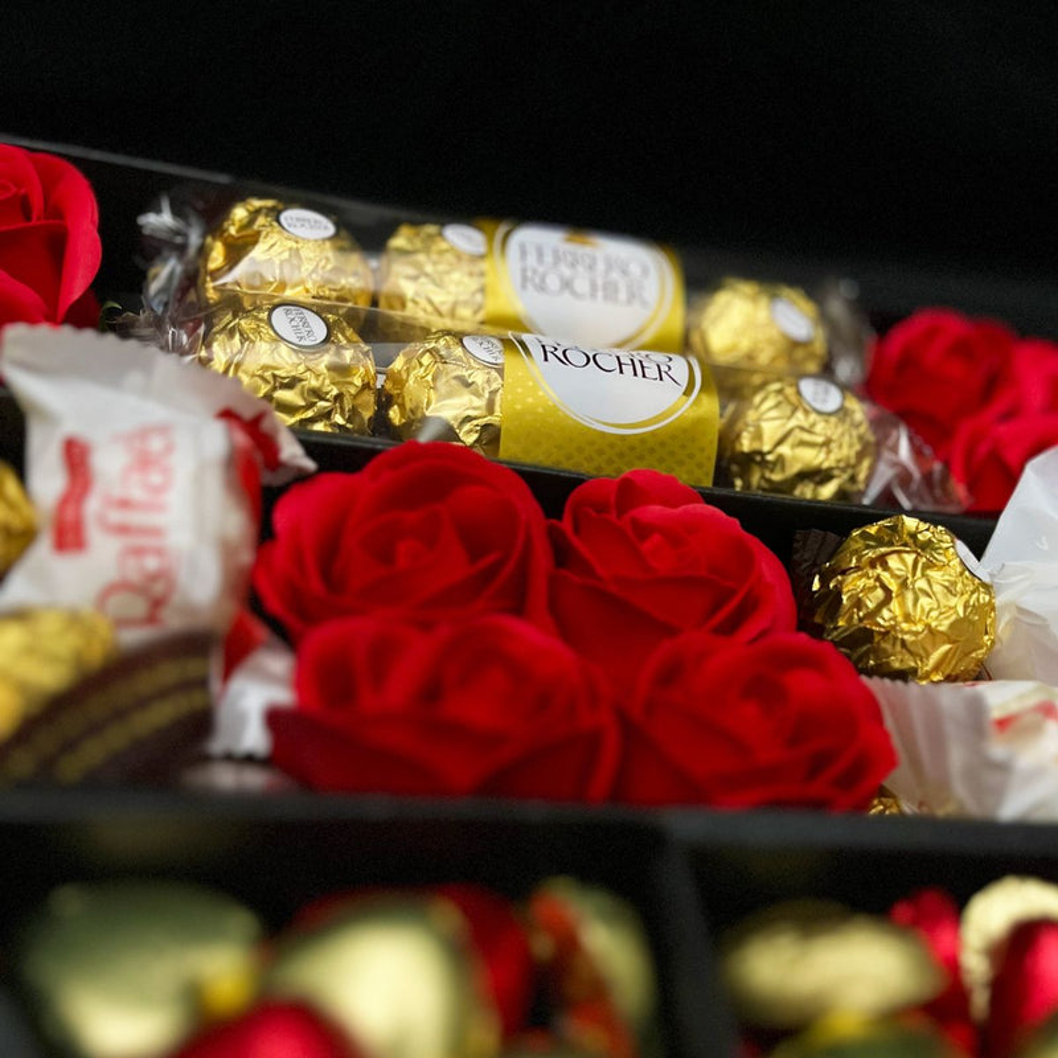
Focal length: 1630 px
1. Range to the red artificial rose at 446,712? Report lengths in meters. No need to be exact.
Approximately 0.24 m
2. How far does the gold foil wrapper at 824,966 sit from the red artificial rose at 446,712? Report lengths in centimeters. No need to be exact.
Approximately 7 cm
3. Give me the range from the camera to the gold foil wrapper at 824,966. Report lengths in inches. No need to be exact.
Approximately 9 in
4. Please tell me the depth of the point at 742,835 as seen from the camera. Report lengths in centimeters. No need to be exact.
Approximately 24 cm
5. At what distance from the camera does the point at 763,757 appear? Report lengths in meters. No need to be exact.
Approximately 0.25 m
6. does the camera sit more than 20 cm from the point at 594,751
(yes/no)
Yes
